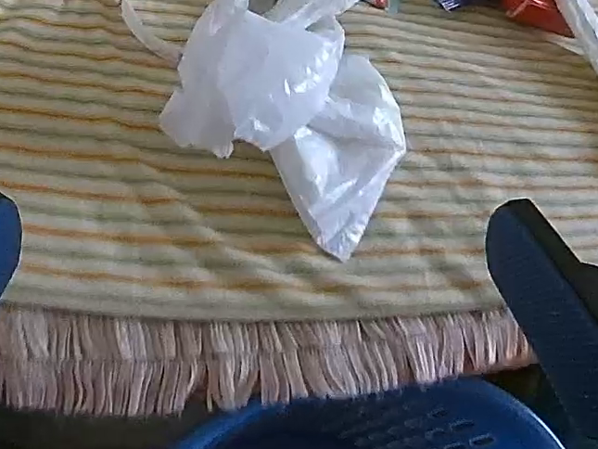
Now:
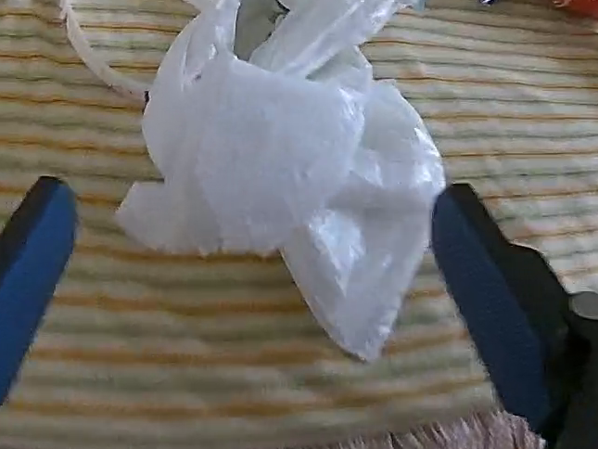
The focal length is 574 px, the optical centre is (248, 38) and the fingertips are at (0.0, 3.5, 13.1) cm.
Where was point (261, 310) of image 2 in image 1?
[259, 213]
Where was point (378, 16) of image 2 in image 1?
out of view
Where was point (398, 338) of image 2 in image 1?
[365, 246]
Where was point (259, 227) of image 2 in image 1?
[259, 125]
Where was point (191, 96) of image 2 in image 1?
[216, 36]
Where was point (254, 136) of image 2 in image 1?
[257, 56]
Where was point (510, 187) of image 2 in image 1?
[461, 146]
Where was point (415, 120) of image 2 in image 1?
[381, 81]
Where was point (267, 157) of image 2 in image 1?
[266, 71]
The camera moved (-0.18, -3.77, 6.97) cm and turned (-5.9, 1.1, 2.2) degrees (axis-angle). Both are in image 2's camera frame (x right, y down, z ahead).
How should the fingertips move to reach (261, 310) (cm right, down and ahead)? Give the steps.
In image 1: (259, 213)
Lens distortion: too large to triangulate
Depth by eye ≈ 16.6 cm
Right of the camera ≈ 0.4 cm
Down from the camera ≈ 8.6 cm
From the fingertips = (right, down, depth) - fingertips = (0.4, 8.6, 16.6) - (0.0, 3.5, 13.1) = (0.4, 5.1, 3.5) cm
Between the fingers? no
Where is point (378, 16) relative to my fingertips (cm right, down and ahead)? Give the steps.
In image 1: out of view, so can't triangulate
Depth by eye ≈ 16.8 cm
Right of the camera = (x - centre x) · depth / focal length = (378 - 248) · 16.8 / 574 = 3.8 cm
Down from the camera = (y - centre y) · depth / focal length = (16 - 38) · 16.8 / 574 = -0.6 cm
From the fingertips = (right, down, depth) - fingertips = (3.8, -0.6, 16.8) - (0.0, 3.5, 13.1) = (3.8, -4.1, 3.7) cm
Between the fingers? no
